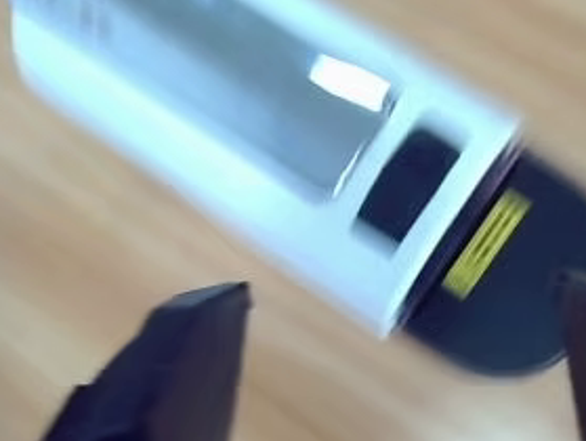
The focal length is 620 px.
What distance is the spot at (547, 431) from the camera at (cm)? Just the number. 39.7
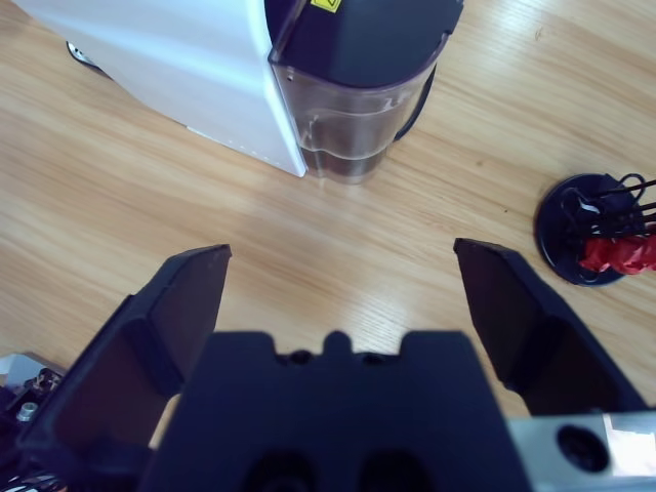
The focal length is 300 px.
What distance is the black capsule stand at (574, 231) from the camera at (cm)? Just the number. 28.5
